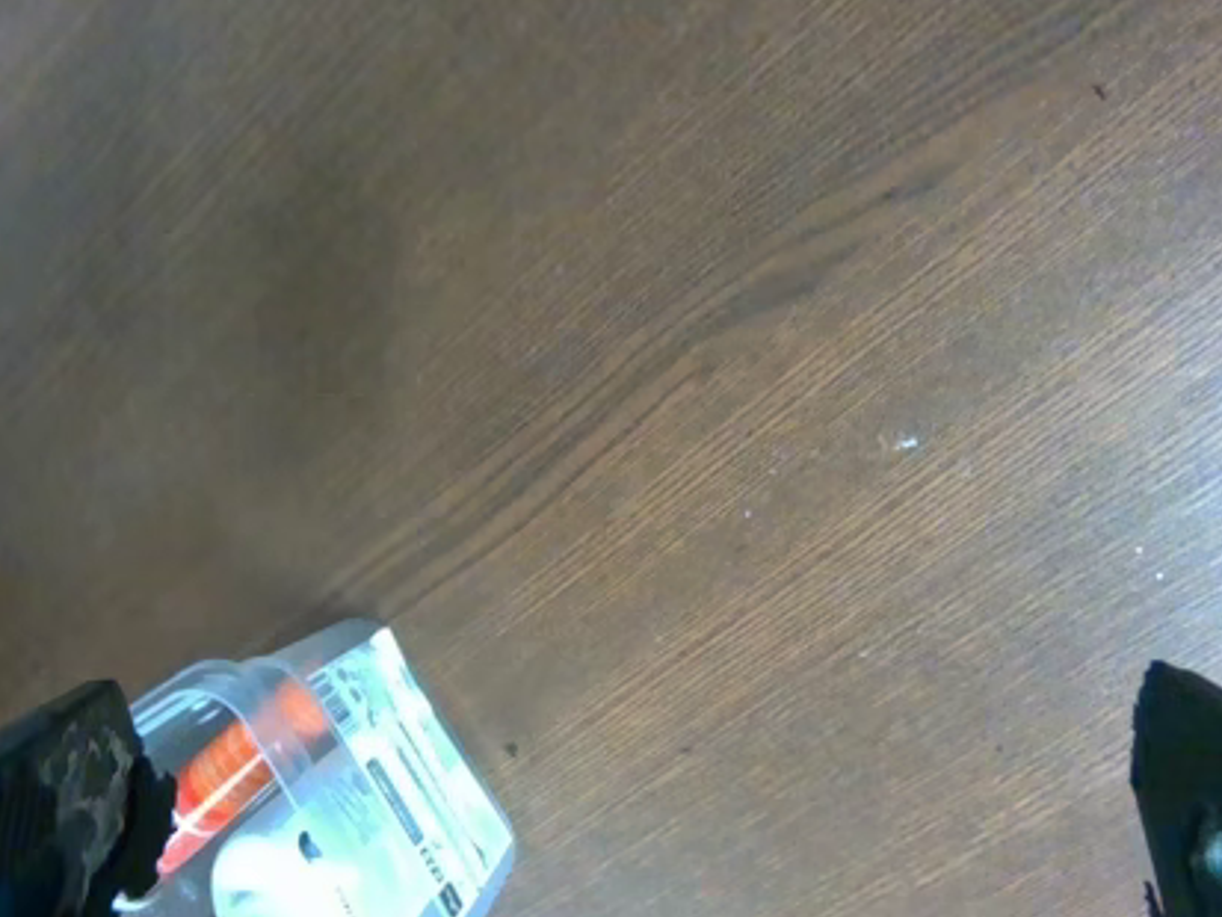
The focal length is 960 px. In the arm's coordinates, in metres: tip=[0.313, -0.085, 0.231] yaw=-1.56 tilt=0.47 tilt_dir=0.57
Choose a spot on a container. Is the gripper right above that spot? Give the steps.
Container: pixel (341, 820)
Spot straight below the gripper: (786, 462)
Error right in the image ≈ -0.124 m
Error up in the image ≈ -0.105 m
Image right, in the arm's axes = (cos(yaw), sin(yaw)) = (cos(-1.56), sin(-1.56)) = (0.011, -1.000)
Image up, in the arm's axes = (-sin(yaw), cos(yaw)) = (1.000, 0.011)
Move = error right × image right + error up × image up = -0.124 × (0.011, -1.000) + (-0.105) × (1.000, 0.011) = (-0.106, 0.123) m
New position = tip + move = (0.313, -0.085) + (-0.106, 0.123) = (0.207, 0.038) m
Length of the move = √((-0.106)² + 0.123²) = 0.162 m
Lined up (within 0.02 m)? 0.162 ≥ 0.02, so no
